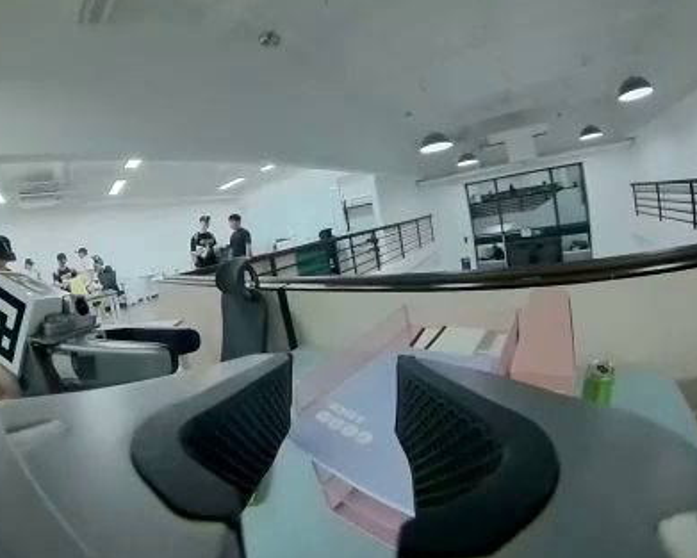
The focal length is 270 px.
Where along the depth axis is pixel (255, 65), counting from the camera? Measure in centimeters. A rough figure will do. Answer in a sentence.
In this image, the depth of pixel (255, 65) is roughly 245 centimeters.

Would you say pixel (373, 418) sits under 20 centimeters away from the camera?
No

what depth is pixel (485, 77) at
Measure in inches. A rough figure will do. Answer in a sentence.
The camera sees pixel (485, 77) at a depth of 132 inches.

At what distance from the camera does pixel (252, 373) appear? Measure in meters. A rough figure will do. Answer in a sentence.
From where the picture was taken, pixel (252, 373) is about 0.08 meters away.

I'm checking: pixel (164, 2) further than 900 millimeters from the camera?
Yes

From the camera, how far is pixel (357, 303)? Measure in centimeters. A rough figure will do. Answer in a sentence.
Pixel (357, 303) sits 95 centimeters from the camera.

